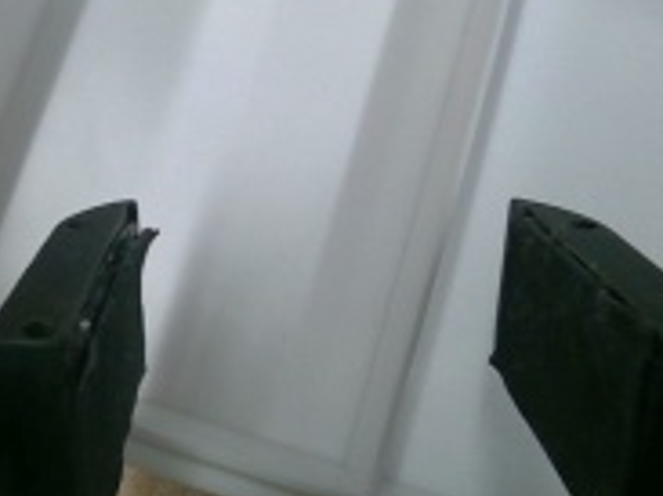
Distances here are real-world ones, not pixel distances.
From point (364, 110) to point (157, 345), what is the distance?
0.175ft

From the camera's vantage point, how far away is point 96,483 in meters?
0.072

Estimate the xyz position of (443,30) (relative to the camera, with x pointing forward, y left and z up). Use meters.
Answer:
(0.141, -0.020, 0.039)

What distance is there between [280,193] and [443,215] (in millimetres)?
28

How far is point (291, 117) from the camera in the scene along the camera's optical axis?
0.136 metres

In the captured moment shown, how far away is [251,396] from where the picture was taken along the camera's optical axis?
127mm

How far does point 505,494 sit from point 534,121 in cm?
6.3

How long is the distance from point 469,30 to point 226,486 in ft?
0.290

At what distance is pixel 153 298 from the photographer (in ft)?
0.421

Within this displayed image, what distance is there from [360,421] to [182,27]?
0.243 ft

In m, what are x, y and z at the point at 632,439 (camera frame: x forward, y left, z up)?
(0.074, -0.026, -0.017)

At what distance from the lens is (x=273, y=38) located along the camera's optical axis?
0.451ft

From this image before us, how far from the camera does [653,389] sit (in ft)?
0.233

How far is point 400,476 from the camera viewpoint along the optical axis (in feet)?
0.422

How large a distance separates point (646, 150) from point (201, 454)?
9.2 centimetres

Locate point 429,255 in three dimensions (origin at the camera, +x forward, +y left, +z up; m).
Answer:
(0.134, -0.016, -0.001)

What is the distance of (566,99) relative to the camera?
14.2 cm

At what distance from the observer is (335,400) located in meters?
0.129
